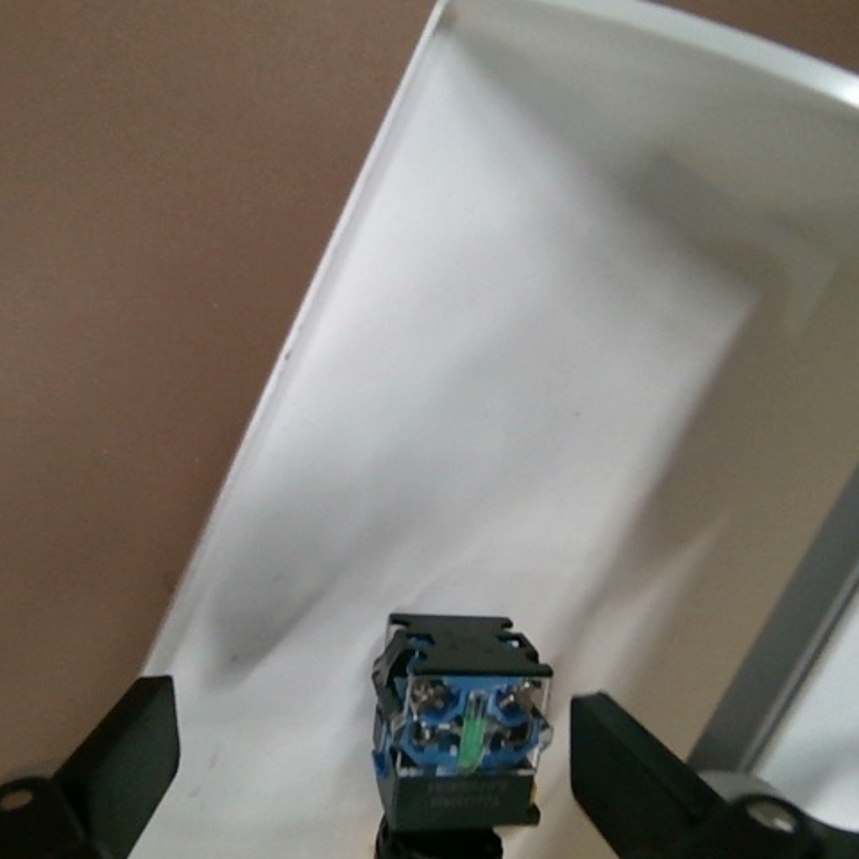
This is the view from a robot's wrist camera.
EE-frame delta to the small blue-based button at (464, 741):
Right 0.019 metres / down 0.006 metres / back 0.015 metres
